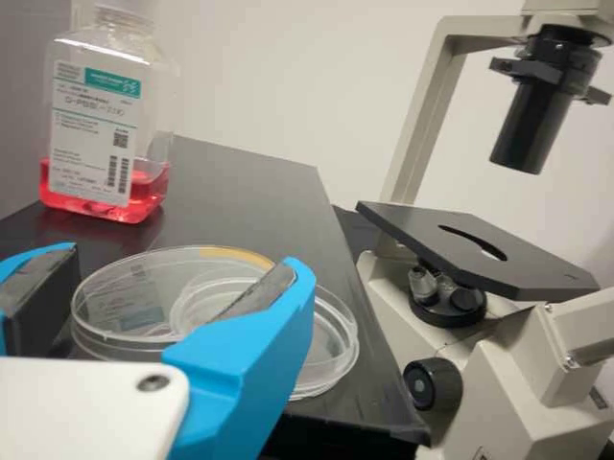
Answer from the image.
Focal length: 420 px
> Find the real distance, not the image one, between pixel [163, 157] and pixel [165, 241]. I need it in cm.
7.5 centimeters
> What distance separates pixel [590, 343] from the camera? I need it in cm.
30.2 centimeters
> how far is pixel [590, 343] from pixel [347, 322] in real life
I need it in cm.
19.5 centimeters
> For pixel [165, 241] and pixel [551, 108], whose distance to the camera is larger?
Pixel [551, 108]
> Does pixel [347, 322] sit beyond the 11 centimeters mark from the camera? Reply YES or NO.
YES
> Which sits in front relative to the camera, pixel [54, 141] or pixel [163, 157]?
Pixel [54, 141]
